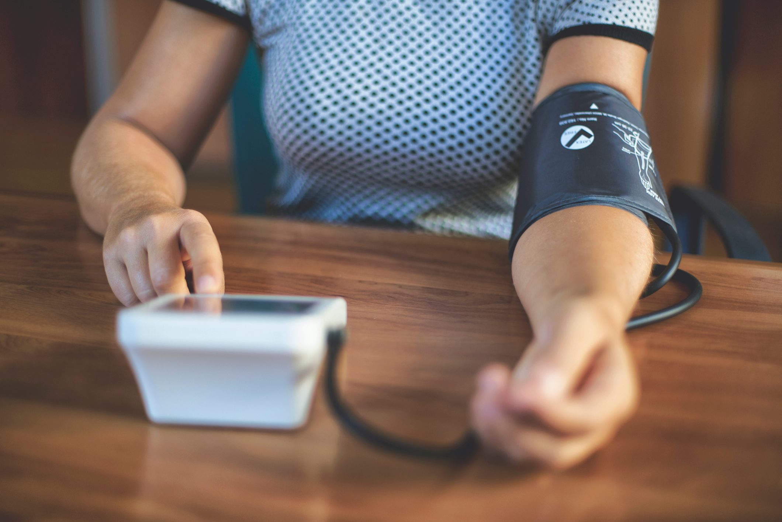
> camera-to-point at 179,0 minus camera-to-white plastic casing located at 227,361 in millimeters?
523
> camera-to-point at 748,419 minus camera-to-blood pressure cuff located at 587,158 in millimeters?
-176
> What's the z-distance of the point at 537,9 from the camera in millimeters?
883
